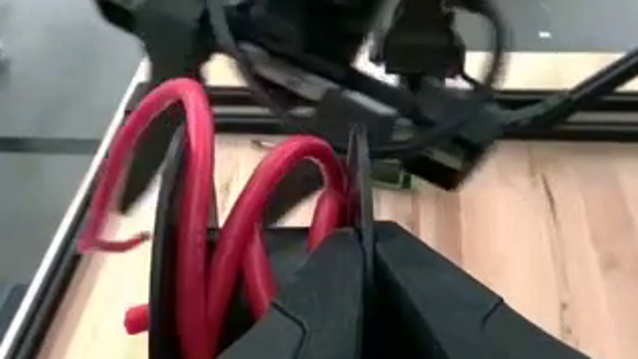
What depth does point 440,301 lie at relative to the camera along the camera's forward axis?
2.98 inches

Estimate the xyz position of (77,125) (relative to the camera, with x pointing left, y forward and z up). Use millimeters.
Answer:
(813, 2154, 183)

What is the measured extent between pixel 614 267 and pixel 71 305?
555mm

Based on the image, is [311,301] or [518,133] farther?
[518,133]

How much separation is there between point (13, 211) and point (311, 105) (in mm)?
1844

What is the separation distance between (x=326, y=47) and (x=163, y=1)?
68 millimetres

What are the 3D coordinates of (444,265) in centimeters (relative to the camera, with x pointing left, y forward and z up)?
(-1.7, 8.7, -1.1)

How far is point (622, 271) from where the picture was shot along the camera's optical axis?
0.652 metres

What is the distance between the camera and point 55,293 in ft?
2.250

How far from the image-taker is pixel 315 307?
7.4cm

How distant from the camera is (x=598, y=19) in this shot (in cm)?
233.7

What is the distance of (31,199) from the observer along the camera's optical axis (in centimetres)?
191.0

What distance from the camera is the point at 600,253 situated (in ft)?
2.190

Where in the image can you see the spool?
(193, 225)

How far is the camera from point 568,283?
648 mm

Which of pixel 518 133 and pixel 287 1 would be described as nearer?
pixel 287 1

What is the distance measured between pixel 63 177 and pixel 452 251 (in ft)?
5.186

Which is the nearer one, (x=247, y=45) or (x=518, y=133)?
(x=247, y=45)
